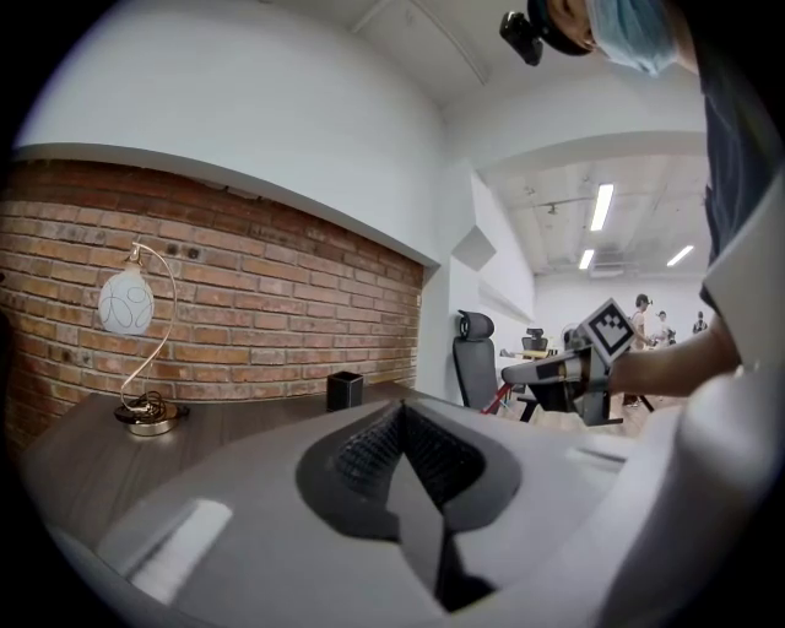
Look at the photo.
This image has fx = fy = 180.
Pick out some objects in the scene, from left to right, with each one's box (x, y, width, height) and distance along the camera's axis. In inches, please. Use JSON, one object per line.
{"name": "black square pen holder", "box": [326, 372, 37, 40], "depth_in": 20.4}
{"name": "black office chair", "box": [453, 310, 84, 112], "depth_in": 35.6}
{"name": "black office chair", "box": [521, 329, 27, 22], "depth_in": 115.1}

